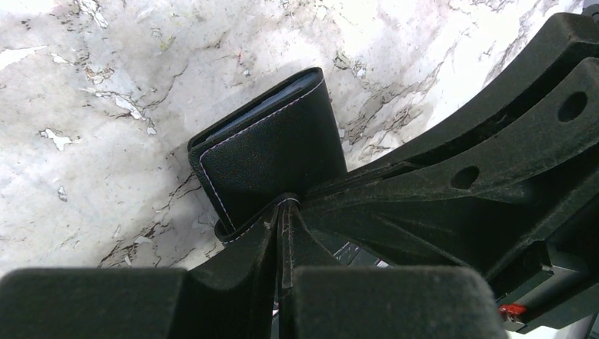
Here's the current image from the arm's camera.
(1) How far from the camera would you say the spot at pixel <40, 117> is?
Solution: Its depth is about 0.102 m.
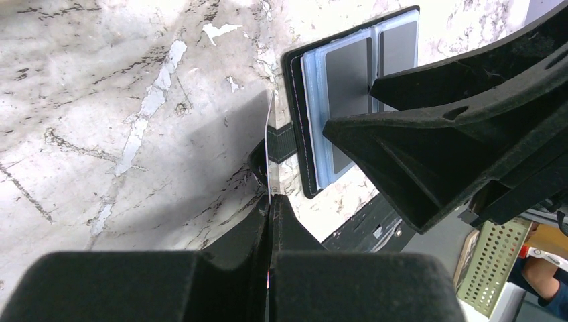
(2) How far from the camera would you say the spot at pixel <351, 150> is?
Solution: Its depth is about 0.169 m.
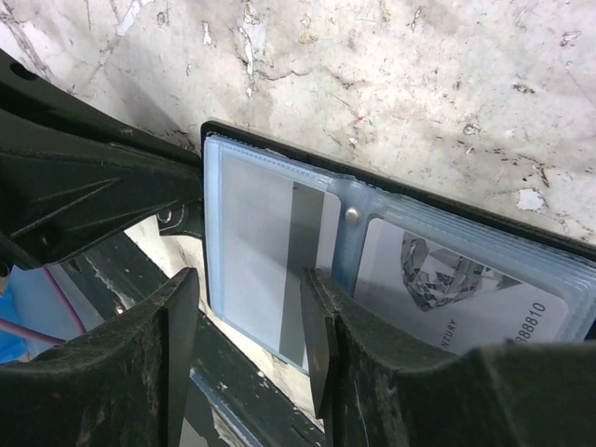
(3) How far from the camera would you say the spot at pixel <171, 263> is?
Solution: Its depth is about 0.239 m.
